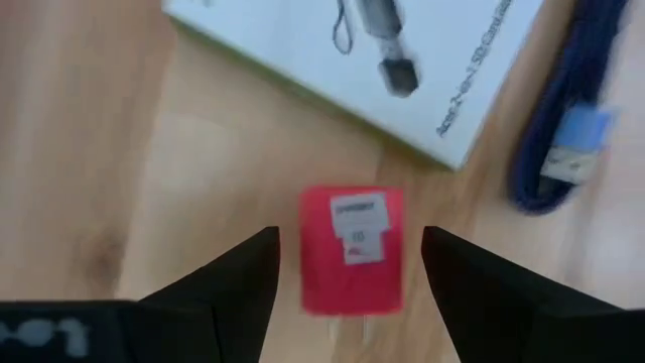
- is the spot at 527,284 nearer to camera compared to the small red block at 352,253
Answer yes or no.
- yes
